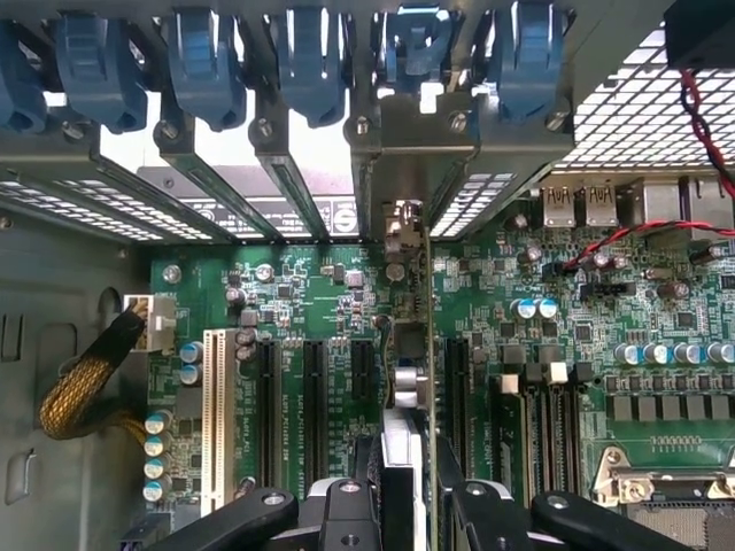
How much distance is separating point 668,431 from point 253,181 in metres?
0.21

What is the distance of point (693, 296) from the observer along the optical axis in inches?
7.93

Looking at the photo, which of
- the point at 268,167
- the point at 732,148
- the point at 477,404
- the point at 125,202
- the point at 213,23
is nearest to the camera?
the point at 213,23

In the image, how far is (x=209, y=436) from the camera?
186 millimetres

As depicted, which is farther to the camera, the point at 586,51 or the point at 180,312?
the point at 180,312

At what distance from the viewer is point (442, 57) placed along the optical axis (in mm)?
88

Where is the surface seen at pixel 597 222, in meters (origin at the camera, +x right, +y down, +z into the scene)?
(0.098, -0.025, 0.190)

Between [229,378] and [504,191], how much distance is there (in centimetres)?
13.5

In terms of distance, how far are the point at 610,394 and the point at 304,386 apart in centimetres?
13.4

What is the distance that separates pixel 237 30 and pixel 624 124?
11.1 centimetres

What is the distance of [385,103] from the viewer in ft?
0.31

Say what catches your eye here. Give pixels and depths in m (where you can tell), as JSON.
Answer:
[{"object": "gpu", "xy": [414, 378], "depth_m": 0.139}, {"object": "green motherboard", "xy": [300, 300], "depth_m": 0.203}, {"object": "yellow braided cable", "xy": [79, 389]}]

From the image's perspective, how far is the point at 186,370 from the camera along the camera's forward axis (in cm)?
19.4

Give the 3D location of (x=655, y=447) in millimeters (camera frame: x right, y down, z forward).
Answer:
(126, 73, 195)

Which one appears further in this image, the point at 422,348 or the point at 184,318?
the point at 184,318

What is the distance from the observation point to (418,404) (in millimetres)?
139

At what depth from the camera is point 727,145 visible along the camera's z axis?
0.15 metres

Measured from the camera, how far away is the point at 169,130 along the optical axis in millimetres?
96
